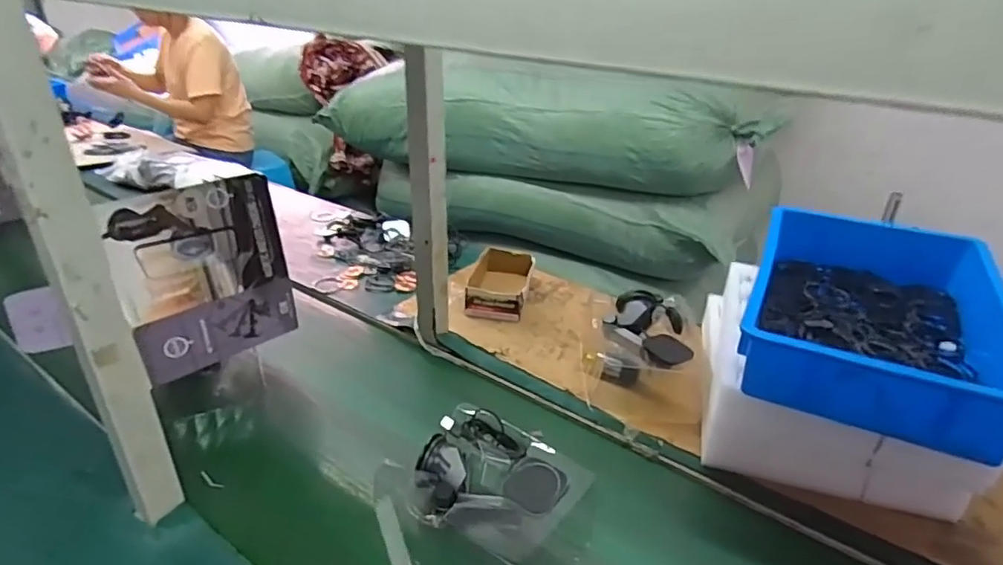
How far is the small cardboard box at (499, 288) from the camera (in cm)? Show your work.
Edges: (505, 249), (491, 319)
Real span: about 13.4 cm
Apparent span = sqrt((505 - 491)^2 + (319 - 249)^2) = 71 px
Focal length: about 580 px
Depth = focal length * real span / apparent span = 580 * 13.4 / 71 = 109.5 cm
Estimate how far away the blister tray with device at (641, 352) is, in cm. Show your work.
Edges: (583, 343), (699, 343)
Real span: about 17.4 cm
Apparent span = 699 - 583 = 116 px
Depth = focal length * real span / apparent span = 580 * 17.4 / 116 = 87.0 cm
